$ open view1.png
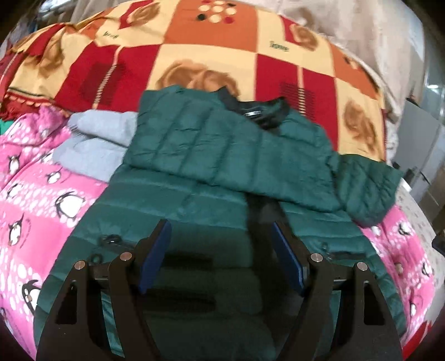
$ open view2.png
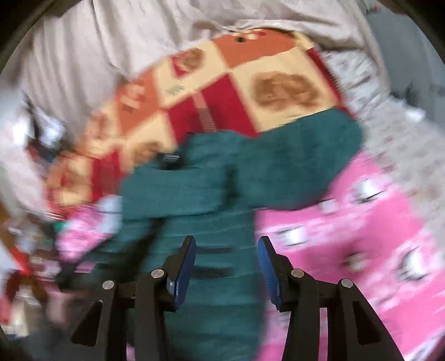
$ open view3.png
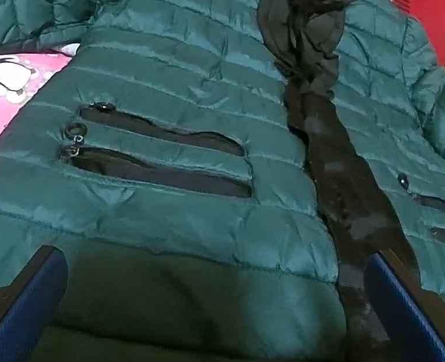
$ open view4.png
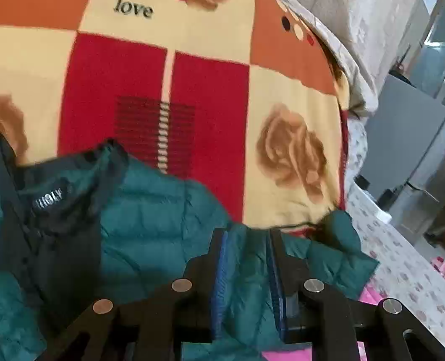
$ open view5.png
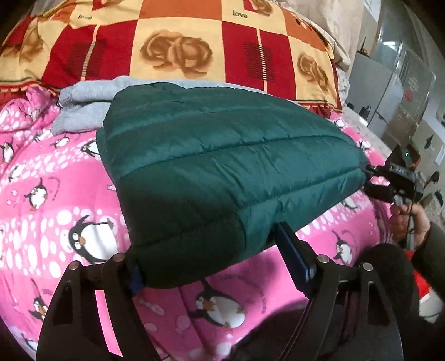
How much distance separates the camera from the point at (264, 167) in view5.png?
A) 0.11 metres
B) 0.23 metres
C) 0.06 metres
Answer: A)
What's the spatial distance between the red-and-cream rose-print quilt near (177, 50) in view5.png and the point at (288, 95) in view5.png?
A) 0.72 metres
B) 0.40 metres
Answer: B)
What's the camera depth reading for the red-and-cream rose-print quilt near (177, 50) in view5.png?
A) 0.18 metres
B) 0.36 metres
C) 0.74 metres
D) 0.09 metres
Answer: B)
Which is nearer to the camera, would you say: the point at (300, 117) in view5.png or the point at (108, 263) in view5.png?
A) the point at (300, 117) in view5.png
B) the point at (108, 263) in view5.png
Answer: B)
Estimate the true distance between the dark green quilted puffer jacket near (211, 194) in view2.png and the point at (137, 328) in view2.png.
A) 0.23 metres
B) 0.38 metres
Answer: B)
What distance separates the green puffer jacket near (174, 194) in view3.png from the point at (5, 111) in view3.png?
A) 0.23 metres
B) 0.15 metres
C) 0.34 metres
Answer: B)
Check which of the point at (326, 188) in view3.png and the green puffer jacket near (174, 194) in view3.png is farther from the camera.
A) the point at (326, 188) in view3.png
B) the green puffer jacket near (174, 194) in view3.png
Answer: A)
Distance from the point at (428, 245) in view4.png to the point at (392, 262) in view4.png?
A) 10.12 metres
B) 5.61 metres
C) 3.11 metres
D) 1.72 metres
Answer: C)
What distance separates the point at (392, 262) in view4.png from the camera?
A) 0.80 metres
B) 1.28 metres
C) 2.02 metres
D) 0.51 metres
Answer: D)
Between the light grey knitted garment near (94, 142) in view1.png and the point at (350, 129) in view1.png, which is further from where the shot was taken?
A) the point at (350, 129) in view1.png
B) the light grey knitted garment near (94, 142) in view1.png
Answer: A)
